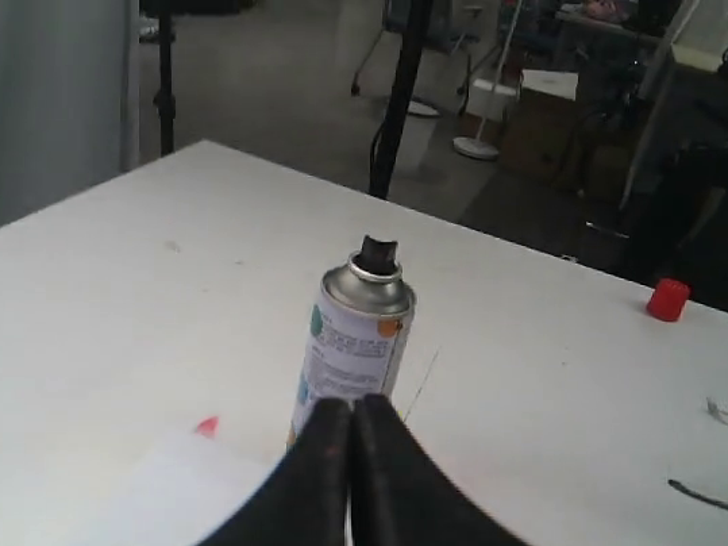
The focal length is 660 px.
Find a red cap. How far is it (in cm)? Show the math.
Location: (669, 299)
Endpoints: (659, 320), (677, 280)
Apparent span = √((677 − 659)² + (320 − 280)²) = 44 px
Real span ≈ 4.6 cm
Distance = focal length × real span ÷ apparent span = 660 × 4.6 ÷ 44 = 69.0 cm
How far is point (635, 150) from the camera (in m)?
3.222
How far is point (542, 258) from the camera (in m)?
0.806
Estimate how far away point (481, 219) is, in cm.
287.7
